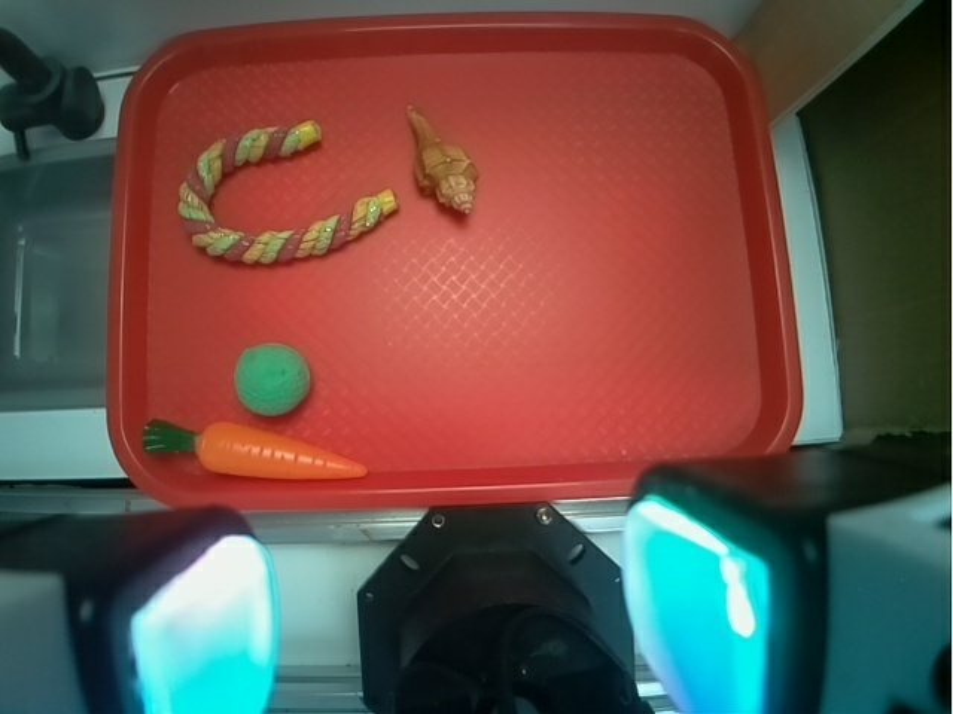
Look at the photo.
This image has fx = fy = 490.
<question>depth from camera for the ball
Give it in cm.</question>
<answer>24.6</answer>
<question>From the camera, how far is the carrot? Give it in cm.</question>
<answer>25.9</answer>
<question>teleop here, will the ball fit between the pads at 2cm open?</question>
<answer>No</answer>
